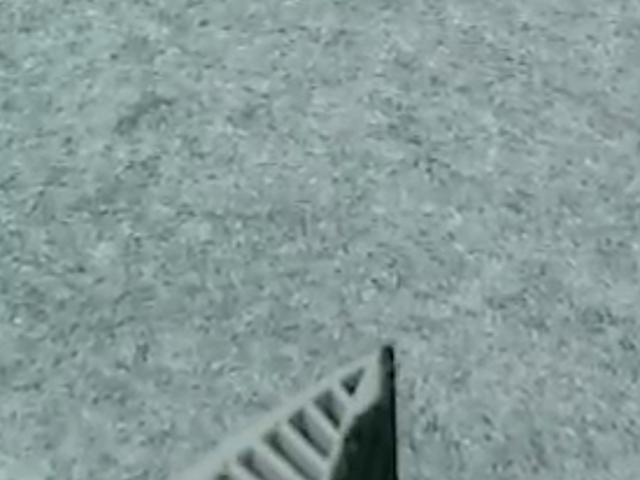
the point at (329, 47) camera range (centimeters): 29.0
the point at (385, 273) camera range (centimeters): 23.9
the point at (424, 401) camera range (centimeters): 21.8
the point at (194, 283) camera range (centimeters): 24.1
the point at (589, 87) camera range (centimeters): 27.6
